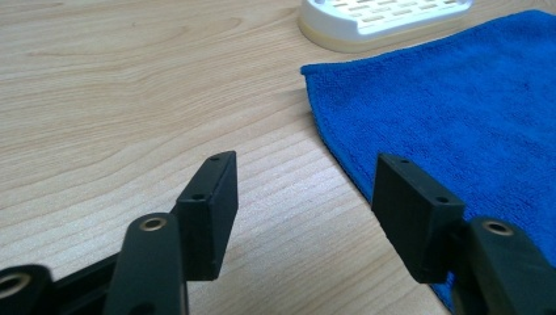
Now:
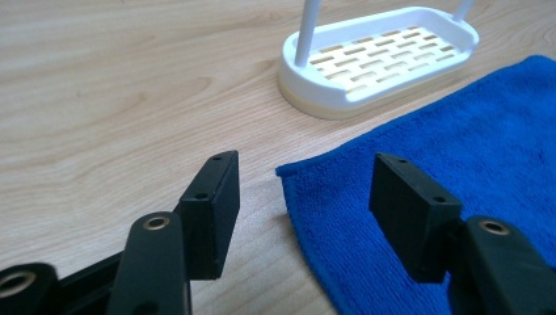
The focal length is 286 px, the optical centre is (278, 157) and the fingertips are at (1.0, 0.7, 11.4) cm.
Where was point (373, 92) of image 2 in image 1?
[381, 29]
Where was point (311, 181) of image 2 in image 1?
[328, 81]
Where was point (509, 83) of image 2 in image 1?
[504, 30]
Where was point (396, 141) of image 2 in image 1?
[400, 67]
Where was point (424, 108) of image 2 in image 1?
[425, 44]
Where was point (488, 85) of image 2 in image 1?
[485, 31]
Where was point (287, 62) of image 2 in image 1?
[308, 1]
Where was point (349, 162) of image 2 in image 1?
[359, 75]
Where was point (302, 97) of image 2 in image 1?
[319, 31]
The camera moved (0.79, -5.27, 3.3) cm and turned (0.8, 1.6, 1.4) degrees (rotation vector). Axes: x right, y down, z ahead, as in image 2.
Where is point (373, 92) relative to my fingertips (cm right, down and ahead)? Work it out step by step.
Match in image 1: (381, 29)
Lens distortion: small
With the camera's turn undone = (381, 29) rotated by (-0.8, -1.6, -1.4) degrees = (368, 33)
Disparity in y = 33 − 92 = -59 px
Pixels from centre = 33 − 157 = -124 px
Depth = (focal length × move down − pixels from centre × move ahead) / disparity = (286 × (-5.27) − (-124) × 3.3) / (-59) = (-1507.22 − (-409.2)) / (-59) = -1098.02 / (-59) = 18.6 cm
Right of the camera = (x − centre x) × depth / focal length = (373 − 278) × 18.6 / 286 = 6.2 cm
Down from the camera = (y − centre y) × depth / focal length = (92 − 157) × 18.6 / 286 = -4.2 cm
From the fingertips = (right, down, depth) − fingertips = (6.2, -4.2, 18.6) − (1.0, 0.7, 11.4) = (5.2, -4.9, 7.2) cm
Would the fingertips close on that exact spot? no
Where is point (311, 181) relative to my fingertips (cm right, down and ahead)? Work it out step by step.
Match in image 1: (328, 81)
Lens distortion: small
With the camera's turn undone = (328, 81) rotated by (-0.8, -1.6, -1.4) degrees = (318, 84)
Disparity in y = 84 − 181 = -97 px
Pixels from centre = 84 − 157 = -73 px
Depth = (focal length × move down − pixels from centre × move ahead) / disparity = (286 × (-5.27) − (-73) × 3.3) / (-97) = (-1507.22 − (-240.9)) / (-97) = -1266.32 / (-97) = 13.1 cm
Right of the camera = (x − centre x) × depth / focal length = (311 − 278) × 13.1 / 286 = 1.5 cm
Down from the camera = (y − centre y) × depth / focal length = (181 − 157) × 13.1 / 286 = 1.1 cm
From the fingertips = (right, down, depth) − fingertips = (1.5, 1.1, 13.1) − (1.0, 0.7, 11.4) = (0.5, 0.4, 1.7) cm
Would the fingertips close on that exact spot? no
